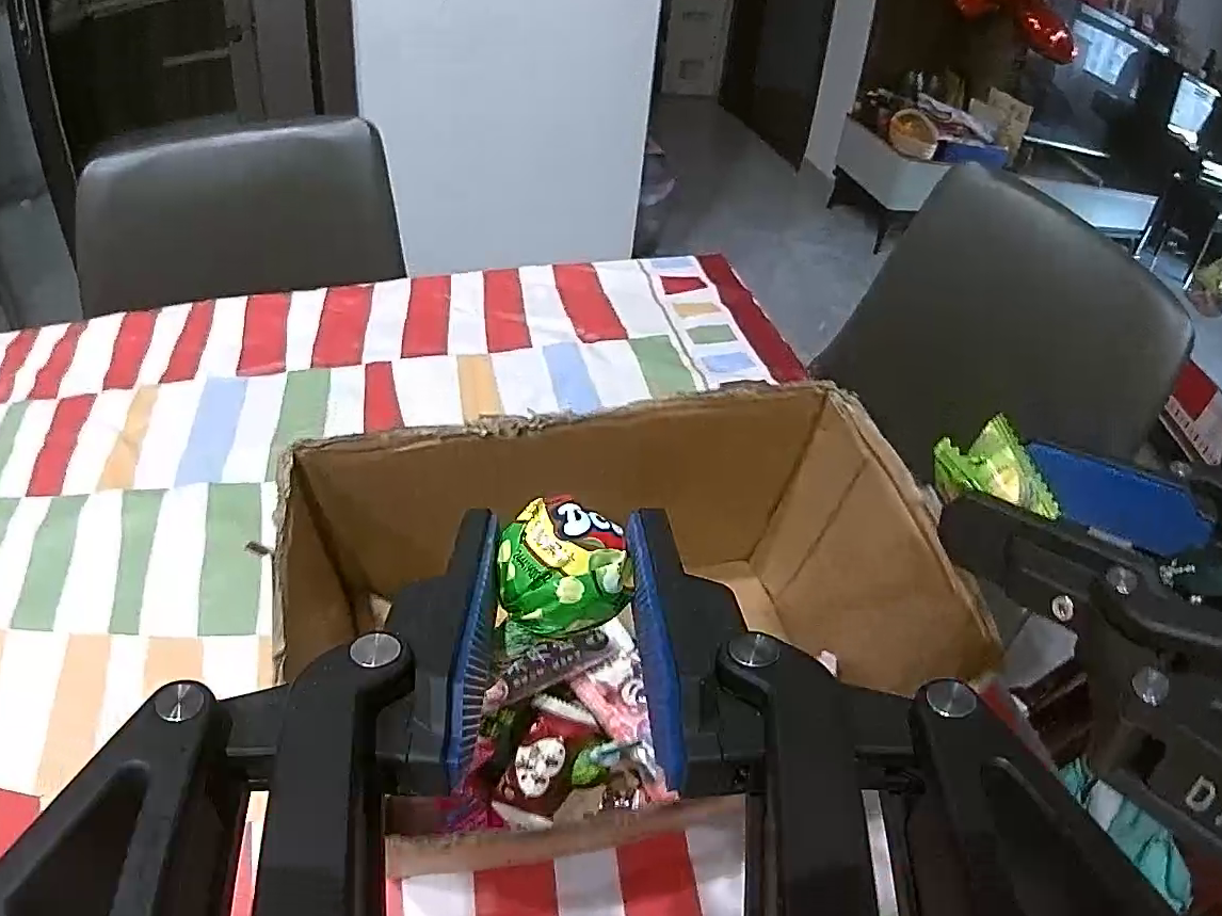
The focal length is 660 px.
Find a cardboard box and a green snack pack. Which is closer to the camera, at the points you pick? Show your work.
Cardboard box: pixel (786, 495), depth ≈ 31.2 cm
Green snack pack: pixel (567, 577), depth ≈ 10.2 cm
Comparison: 10.2 < 31.2
Closer to the camera: green snack pack
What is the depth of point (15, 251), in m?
1.254
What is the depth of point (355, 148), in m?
0.618
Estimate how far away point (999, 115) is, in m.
1.978
